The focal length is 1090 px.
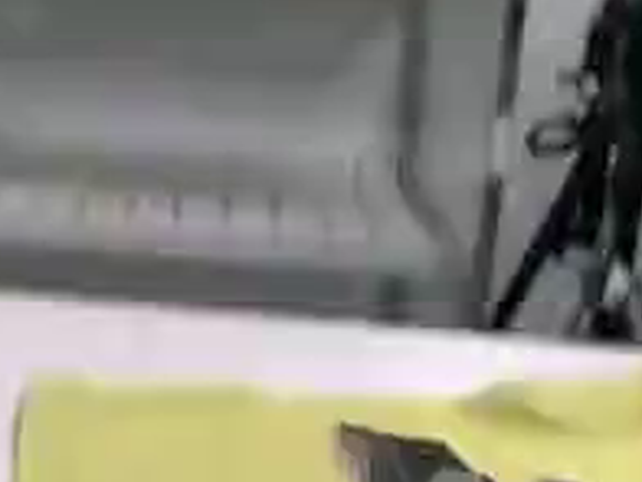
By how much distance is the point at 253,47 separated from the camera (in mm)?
1583

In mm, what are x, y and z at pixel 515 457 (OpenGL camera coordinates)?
(101, -118, -643)

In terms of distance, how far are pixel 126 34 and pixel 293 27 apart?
24.1 centimetres

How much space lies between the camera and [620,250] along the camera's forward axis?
1429 millimetres

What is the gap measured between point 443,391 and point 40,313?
0.914 ft

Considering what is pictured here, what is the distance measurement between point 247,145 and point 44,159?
31.5 centimetres

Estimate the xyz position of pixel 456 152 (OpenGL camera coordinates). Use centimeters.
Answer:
(14.6, 10.2, -129.8)

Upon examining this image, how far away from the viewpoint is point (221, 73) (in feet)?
5.210

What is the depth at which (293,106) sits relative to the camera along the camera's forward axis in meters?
1.613

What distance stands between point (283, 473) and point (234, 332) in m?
0.199

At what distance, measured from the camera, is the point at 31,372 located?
26.13 inches

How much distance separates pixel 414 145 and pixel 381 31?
201mm

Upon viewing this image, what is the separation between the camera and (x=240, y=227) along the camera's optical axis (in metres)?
1.252

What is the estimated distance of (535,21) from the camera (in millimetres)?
1815

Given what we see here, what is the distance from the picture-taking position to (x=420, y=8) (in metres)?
1.533

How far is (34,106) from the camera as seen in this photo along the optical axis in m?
1.567

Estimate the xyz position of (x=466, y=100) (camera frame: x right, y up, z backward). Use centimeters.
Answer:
(15.3, 15.8, -126.7)

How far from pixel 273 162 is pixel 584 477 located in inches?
39.55
